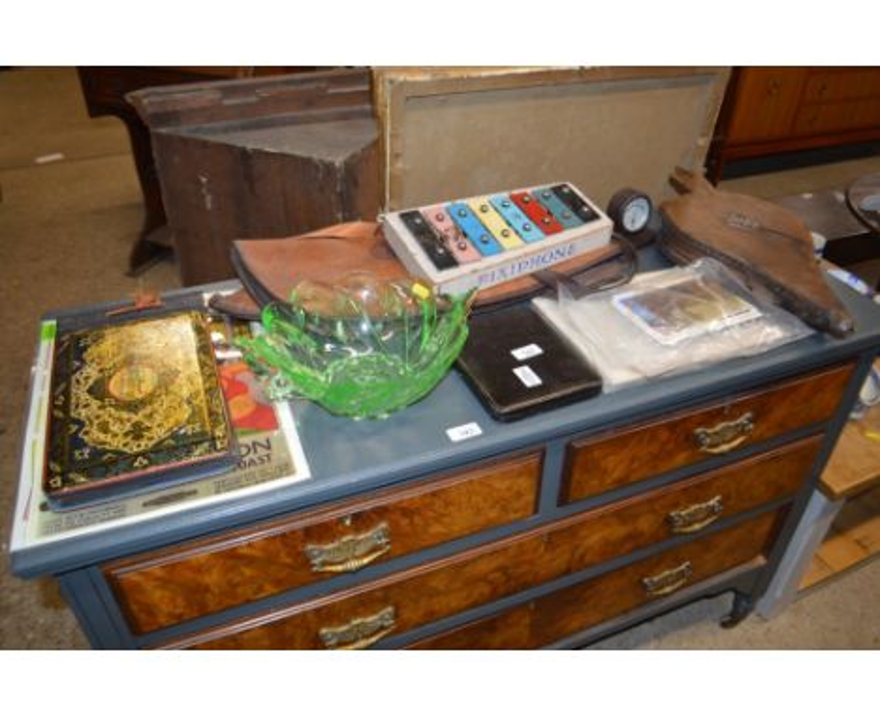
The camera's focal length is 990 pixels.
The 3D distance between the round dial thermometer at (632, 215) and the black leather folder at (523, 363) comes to 330 millimeters.
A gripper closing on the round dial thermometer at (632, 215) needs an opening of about 76 millimeters.
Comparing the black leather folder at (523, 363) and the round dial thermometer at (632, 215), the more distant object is the round dial thermometer.
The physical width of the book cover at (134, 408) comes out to 207 millimeters.
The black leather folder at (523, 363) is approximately 165 millimeters in width.
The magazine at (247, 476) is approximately 301 millimeters in width.
